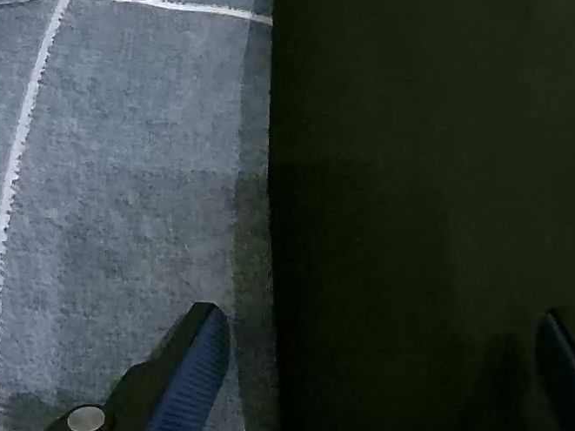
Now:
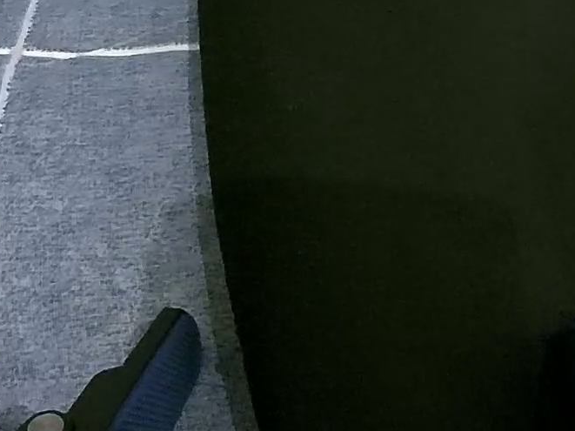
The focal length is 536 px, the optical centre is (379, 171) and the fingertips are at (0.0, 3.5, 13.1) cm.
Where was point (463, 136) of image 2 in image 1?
[493, 166]
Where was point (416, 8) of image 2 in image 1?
[470, 38]
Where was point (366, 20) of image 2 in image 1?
[425, 39]
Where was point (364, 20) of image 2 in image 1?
[423, 38]
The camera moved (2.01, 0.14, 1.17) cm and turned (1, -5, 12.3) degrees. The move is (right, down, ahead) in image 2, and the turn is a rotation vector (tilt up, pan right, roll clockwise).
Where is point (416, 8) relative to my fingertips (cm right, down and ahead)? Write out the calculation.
In image 1: (470, 38)
Lens distortion: small
With the camera's turn undone = (470, 38) rotated by (-1, 5, -12.3) degrees = (488, 24)
Shift in x = 488 - 416 = 72 px
Pixels from centre = 488 - 379 = 109 px
Depth = (focal length × move right - pixels from centre × move ahead) / shift = (536 × 2.01 - 109 × 1.17) / 72 = (1077.36 - 127.53) / 72 = 949.83 / 72 = 13.2 cm
Right of the camera = (x - centre x) × depth / focal length = (416 - 379) × 13.2 / 536 = 0.9 cm
Down from the camera = (y - centre y) × depth / focal length = (8 - 171) × 13.2 / 536 = -4.0 cm
From the fingertips = (right, down, depth) - fingertips = (0.9, -4.0, 13.2) - (0.0, 3.5, 13.1) = (0.9, -7.5, 0.1) cm
Between the fingers? no
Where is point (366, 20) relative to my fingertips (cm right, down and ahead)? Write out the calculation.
In image 1: (425, 39)
Lens distortion: small
With the camera's turn undone = (425, 39) rotated by (-1, 5, -12.3) degrees = (443, 36)
Shift in x = 443 - 366 = 77 px
Pixels from centre = 443 - 379 = 64 px
Depth = (focal length × move right - pixels from centre × move ahead) / shift = (536 × 2.01 - 64 × 1.17) / 77 = (1077.36 - 74.88) / 77 = 1002.48 / 77 = 13.0 cm
Right of the camera = (x - centre x) × depth / focal length = (366 - 379) × 13.0 / 536 = -0.3 cm
Down from the camera = (y - centre y) × depth / focal length = (20 - 171) × 13.0 / 536 = -3.7 cm
From the fingertips = (right, down, depth) - fingertips = (-0.3, -3.7, 13.0) - (0.0, 3.5, 13.1) = (-0.3, -7.2, -0.1) cm
Between the fingers? no
